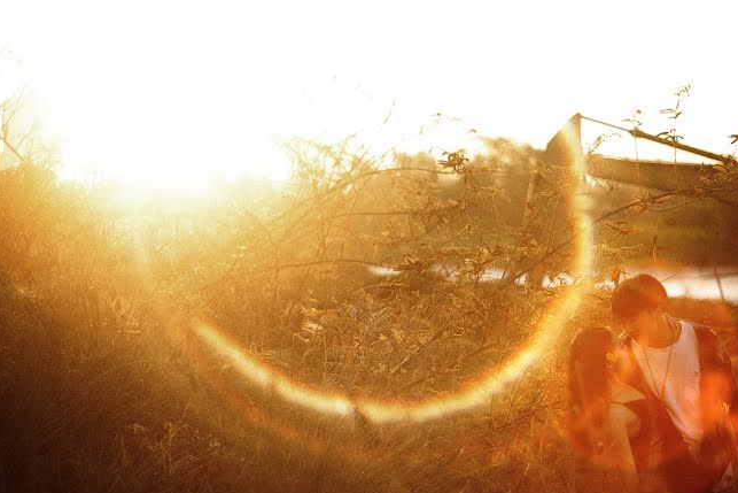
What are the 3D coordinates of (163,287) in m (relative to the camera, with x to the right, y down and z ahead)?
(-1.11, 0.22, 4.54)

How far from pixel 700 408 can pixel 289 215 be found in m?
2.39

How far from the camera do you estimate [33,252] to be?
453 centimetres

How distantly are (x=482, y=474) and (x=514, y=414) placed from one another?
564 millimetres

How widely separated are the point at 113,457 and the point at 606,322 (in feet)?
10.0

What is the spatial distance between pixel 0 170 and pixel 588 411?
3.36 metres

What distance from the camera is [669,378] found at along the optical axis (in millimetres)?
3673

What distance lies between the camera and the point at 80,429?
3583 mm

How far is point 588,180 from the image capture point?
194 inches

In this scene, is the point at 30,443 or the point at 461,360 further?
the point at 461,360

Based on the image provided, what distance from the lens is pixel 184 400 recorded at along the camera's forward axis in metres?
3.97

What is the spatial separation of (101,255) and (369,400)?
1668 mm

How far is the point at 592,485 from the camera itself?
15.1ft

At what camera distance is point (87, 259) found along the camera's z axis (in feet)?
14.7

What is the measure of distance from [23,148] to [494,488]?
3.18 metres

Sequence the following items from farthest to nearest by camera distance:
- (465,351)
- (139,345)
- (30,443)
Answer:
1. (465,351)
2. (139,345)
3. (30,443)

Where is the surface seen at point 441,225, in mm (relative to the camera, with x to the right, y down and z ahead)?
(410, -117, 4607)

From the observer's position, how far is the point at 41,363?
3.71 metres

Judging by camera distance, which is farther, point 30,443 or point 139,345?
point 139,345

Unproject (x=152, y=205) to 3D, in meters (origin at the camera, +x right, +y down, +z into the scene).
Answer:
(-1.26, -0.24, 4.86)

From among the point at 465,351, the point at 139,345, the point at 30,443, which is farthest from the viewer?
the point at 465,351

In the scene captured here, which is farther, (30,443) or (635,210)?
(635,210)

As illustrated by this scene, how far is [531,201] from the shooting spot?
4.64m
